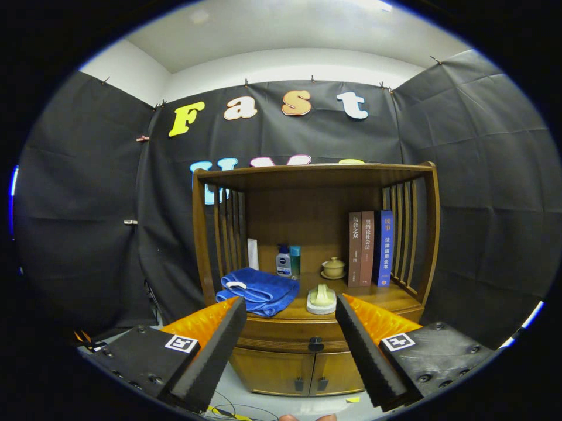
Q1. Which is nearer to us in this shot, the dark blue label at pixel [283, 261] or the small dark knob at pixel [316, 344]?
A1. The small dark knob.

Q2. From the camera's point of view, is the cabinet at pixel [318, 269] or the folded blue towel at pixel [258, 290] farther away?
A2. The cabinet.

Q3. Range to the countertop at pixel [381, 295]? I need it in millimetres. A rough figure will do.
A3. 426 mm.

